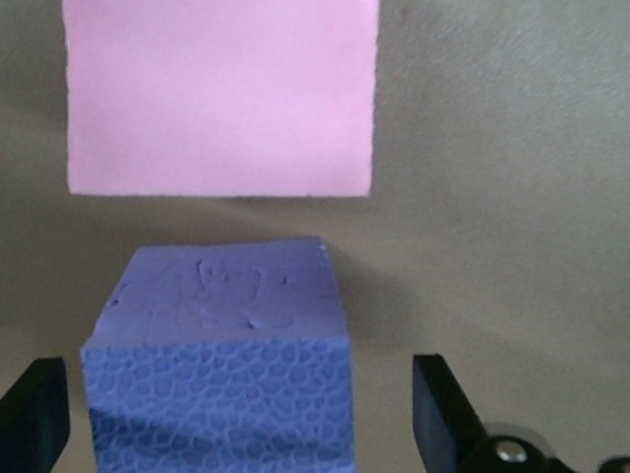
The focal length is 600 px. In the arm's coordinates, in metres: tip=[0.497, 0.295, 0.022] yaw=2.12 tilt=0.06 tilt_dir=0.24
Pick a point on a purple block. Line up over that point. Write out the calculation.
Purple block: at (217, 350)
Where the gripper would land: (241, 365)
Offset right in the image ~ -0.002 m
Offset up in the image ~ 0.025 m
Image right, in the arm's axes = (cos(yaw), sin(yaw)) = (cos(2.12), sin(2.12)) = (-0.522, 0.853)
Image up, in the arm's axes = (-sin(yaw), cos(yaw)) = (-0.853, -0.522)
Move = offset right * image right + offset up * image up = -0.002 * (-0.522, 0.853) + 0.025 * (-0.853, -0.522) = (-0.020, -0.015) m
Goal = tip + move = (0.497, 0.295) + (-0.020, -0.015) = (0.477, 0.280) m
Length of the move = sqrt((-0.020)**2 + (-0.015)**2) = 0.025 m
Lined up before the move (within 0.02 m)? 0.025 >= 0.02, so no
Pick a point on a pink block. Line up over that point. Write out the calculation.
Pink block: at (221, 14)
Where the gripper would land: (241, 365)
Offset right in the image ~ 0.001 m
Offset up in the image ~ 0.093 m
Image right, in the arm's axes = (cos(yaw), sin(yaw)) = (cos(2.12), sin(2.12)) = (-0.522, 0.853)
Image up, in the arm's axes = (-sin(yaw), cos(yaw)) = (-0.853, -0.522)
Move = offset right * image right + offset up * image up = 0.001 * (-0.522, 0.853) + 0.093 * (-0.853, -0.522) = (-0.080, -0.048) m
Goal = tip + move = (0.497, 0.295) + (-0.080, -0.048) = (0.417, 0.247) m
Length of the move = sqrt((-0.080)**2 + (-0.048)**2) = 0.093 m
Lined up before the move (within 0.02 m)? 0.093 >= 0.02, so no
